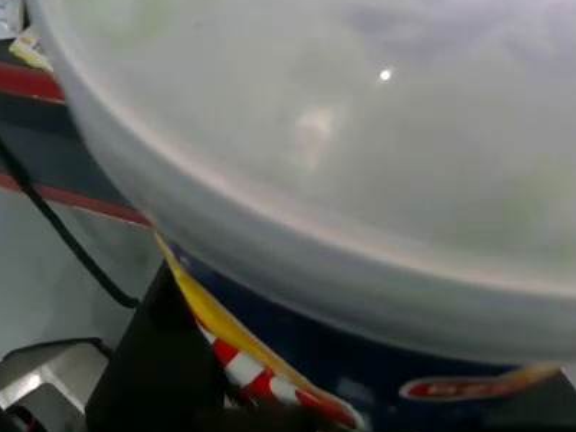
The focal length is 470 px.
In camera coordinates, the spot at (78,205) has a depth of 103 cm.
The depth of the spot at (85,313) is 104 cm.
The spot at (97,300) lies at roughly 105 cm from the camera.
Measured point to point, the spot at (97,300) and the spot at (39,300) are 14 cm apart.
